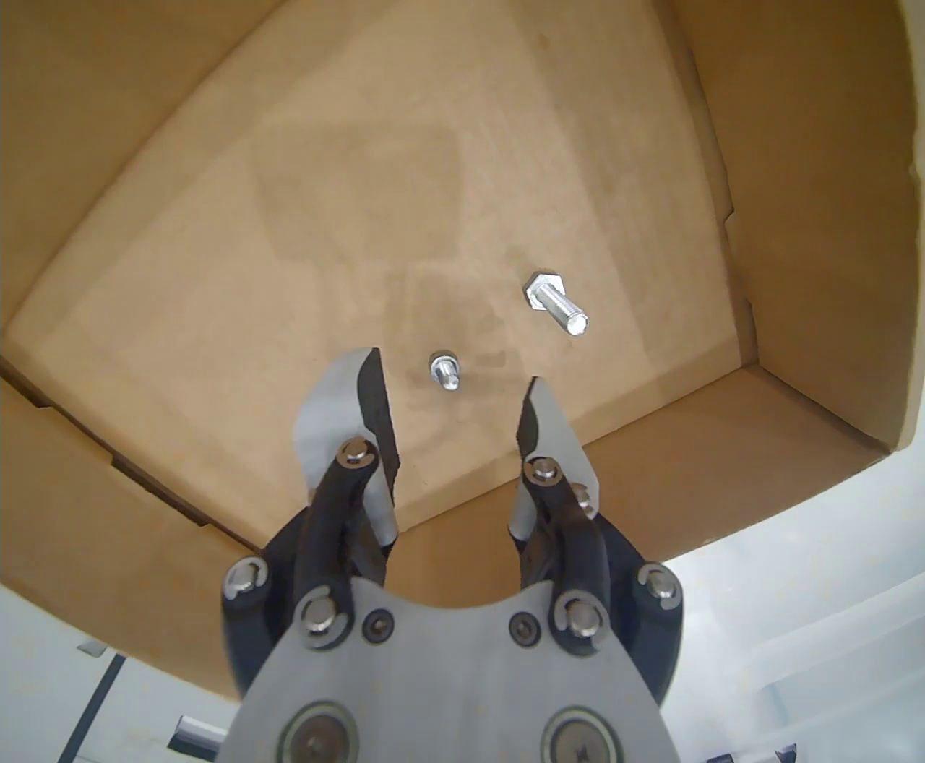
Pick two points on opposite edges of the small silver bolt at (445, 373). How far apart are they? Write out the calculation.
True size ≈ 1.6 cm
Opposite edges: (445, 352), (445, 389)
Size in pixels = 389 - 352 = 37 px
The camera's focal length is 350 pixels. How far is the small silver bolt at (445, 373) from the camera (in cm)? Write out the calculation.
Distance = focal length * true size / size in pixels = 350 * 1.6 / 37 = 15.1 cm
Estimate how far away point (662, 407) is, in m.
0.165
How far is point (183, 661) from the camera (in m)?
0.158
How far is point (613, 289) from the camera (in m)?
0.135
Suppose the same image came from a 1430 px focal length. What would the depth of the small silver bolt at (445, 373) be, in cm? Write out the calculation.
Distance = focal length * true size / size in pixels = 1430 * 1.6 / 37 = 61.8 cm
